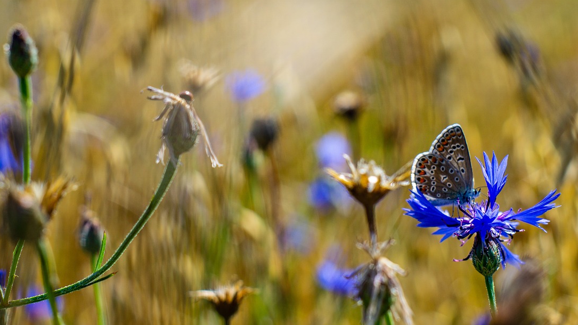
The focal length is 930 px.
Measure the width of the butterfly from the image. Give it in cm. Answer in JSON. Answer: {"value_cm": 1.7}
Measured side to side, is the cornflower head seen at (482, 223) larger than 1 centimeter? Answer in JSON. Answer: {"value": true}
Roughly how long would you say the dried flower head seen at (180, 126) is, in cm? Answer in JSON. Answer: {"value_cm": 2.4}
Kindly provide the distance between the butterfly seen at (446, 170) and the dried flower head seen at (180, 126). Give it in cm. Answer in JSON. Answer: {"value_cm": 7.6}
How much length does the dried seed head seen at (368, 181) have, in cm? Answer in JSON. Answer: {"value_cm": 2.2}
